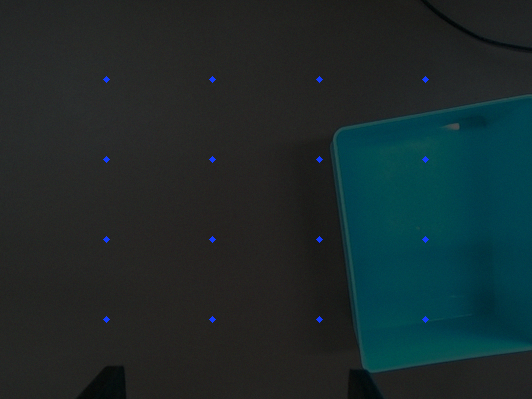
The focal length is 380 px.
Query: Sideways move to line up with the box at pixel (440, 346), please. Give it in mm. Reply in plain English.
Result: Looks like 257 millimeters to the right.
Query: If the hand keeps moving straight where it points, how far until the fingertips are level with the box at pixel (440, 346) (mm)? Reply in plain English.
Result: Around 345 millimeters to go.
